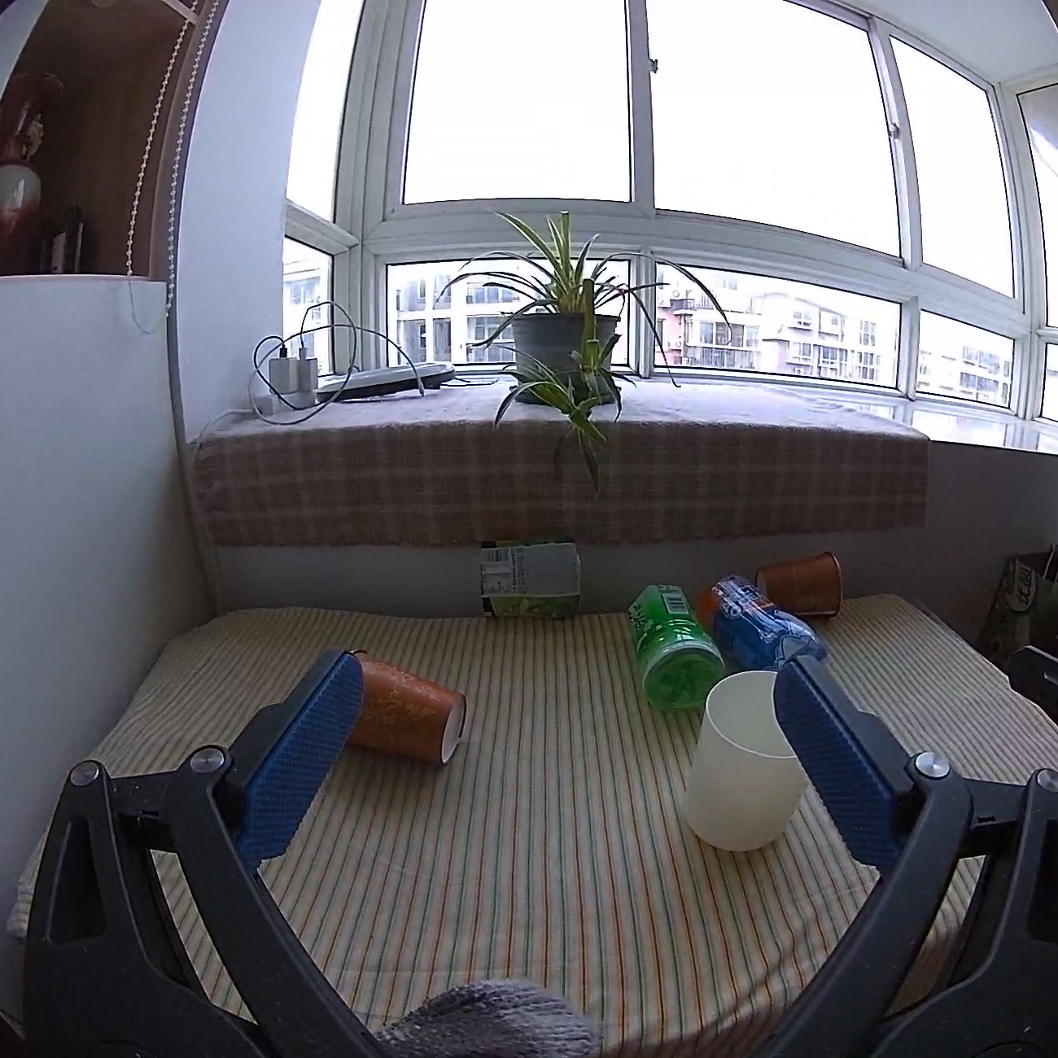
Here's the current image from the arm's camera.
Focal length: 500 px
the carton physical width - 9.8 cm.
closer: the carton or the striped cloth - The striped cloth.
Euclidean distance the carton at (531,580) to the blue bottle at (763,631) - 22.2 cm.
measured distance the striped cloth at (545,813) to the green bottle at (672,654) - 14.7 cm.
